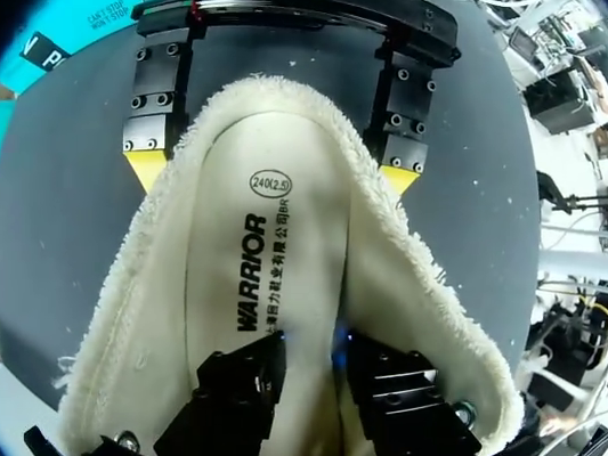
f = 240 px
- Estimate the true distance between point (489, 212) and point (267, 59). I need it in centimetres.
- Around 18.2 centimeters, point to point.
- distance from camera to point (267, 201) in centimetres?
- It's 10.1 centimeters away.
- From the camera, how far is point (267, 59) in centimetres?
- Around 12.4 centimeters.
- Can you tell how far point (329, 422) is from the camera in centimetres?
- I'd estimate 9.2 centimeters.
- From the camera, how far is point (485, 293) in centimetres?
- 13.2 centimeters.
